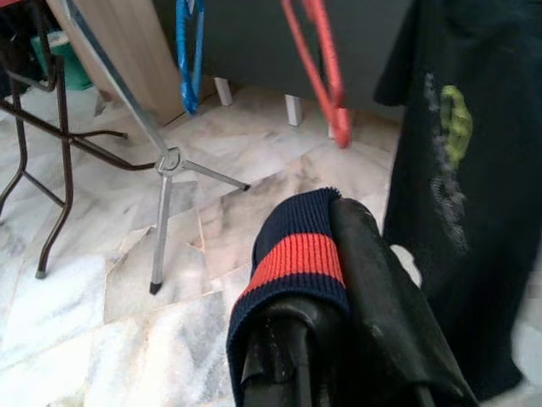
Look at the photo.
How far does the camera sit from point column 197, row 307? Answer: About 0.911 m
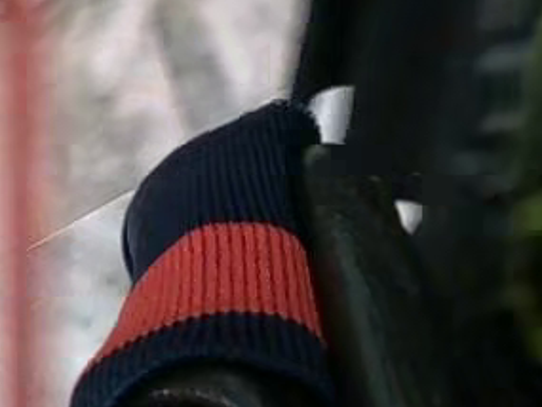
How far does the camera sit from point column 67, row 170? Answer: About 0.809 m
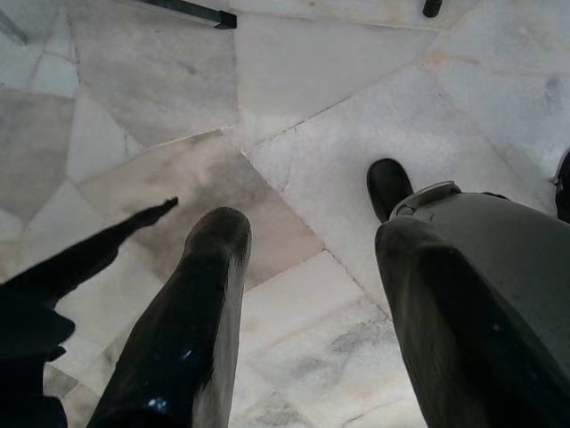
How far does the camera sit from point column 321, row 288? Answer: About 0.671 m
